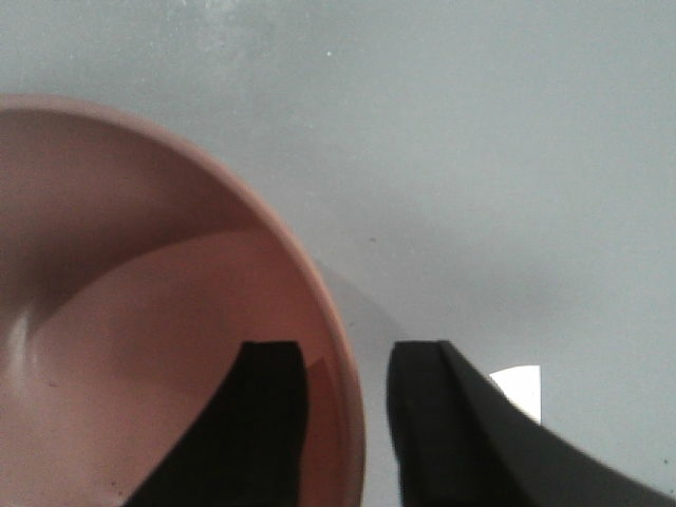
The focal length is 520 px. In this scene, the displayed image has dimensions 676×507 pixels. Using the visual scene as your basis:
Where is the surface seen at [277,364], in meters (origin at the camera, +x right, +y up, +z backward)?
(-0.011, -0.023, -0.098)

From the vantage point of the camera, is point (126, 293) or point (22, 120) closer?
point (22, 120)

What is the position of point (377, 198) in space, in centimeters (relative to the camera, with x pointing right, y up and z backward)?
(1.4, 1.4, -16.4)

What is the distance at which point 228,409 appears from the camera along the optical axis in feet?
0.280

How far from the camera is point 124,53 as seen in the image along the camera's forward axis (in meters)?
0.169

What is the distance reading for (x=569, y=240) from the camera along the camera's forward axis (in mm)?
160

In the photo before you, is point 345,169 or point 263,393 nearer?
point 263,393

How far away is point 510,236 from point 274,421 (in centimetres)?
10.7

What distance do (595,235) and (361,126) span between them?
79 millimetres

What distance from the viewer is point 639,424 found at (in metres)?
0.161

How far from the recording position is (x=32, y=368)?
0.520ft

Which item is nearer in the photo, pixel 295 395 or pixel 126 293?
pixel 295 395

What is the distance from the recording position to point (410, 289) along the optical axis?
16.5 centimetres

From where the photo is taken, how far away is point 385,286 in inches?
6.51

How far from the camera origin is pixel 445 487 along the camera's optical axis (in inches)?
2.67

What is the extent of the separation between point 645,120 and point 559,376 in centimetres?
8.2

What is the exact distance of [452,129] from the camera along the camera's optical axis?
16.2 centimetres

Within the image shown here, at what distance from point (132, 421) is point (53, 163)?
0.079 meters

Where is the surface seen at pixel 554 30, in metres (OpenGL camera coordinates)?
(0.066, 0.064, -0.158)

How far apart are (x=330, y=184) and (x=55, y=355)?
9.8 centimetres

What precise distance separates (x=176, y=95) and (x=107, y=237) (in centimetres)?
5.2

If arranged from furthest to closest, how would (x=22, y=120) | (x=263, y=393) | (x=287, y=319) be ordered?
(x=287, y=319) > (x=22, y=120) > (x=263, y=393)

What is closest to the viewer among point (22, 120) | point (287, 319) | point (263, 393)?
point (263, 393)
